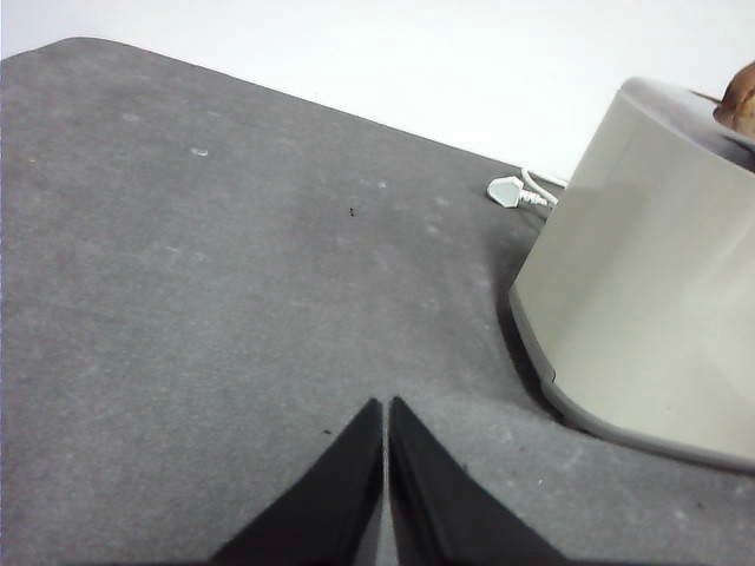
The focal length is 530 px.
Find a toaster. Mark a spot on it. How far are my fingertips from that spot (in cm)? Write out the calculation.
Where the fingertips would meet: pixel (390, 412), depth ≈ 12.3 cm
Toaster: pixel (637, 296), depth ≈ 27.7 cm
Forward = object depth - fingertip depth = 27.7 - 12.3 = 15.4 cm
Right of the fingertips ≈ 12.8 cm
Down from the fingertips ≈ -2.3 cm
Straight-line distance = sqrt(forward^2 + right^2 + down^2) = sqrt(15.4^2 + 12.8^2 + (-2.3)^2) = 20.2 cm
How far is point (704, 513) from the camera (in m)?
0.31
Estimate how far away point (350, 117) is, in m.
0.71
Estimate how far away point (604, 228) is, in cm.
30.0
